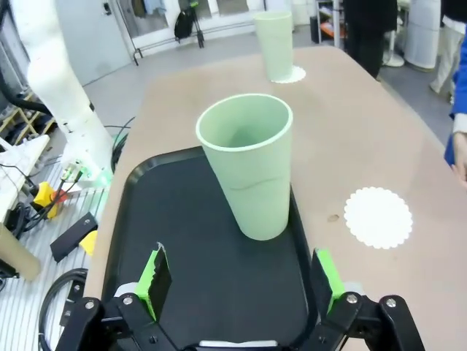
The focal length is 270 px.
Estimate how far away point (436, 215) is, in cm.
28.9
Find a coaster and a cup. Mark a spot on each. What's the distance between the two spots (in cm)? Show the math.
Coaster: at (378, 216), depth ~ 31.0 cm
Cup: at (252, 164), depth ~ 21.0 cm
Difference across the image ~ 18.2 cm
Depth difference = 31.0 - 21.0 = 10.0 cm
Straight-line distance = sqrt(difference across the image**2 + depth difference**2) = sqrt(18.2**2 + 10.0**2) = 20.8 cm
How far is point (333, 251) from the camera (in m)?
0.295
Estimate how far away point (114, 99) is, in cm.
279.6
